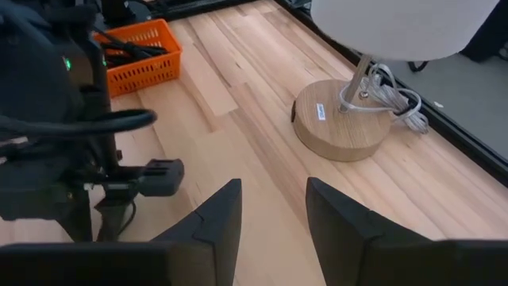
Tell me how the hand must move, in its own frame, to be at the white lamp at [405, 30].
4.3 inches right, 2.7 inches up and 4.9 inches forward

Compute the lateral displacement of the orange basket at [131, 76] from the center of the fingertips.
7.9 inches left

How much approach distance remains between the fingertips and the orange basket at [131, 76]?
12.6 inches

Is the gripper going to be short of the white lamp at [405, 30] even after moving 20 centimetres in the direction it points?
no

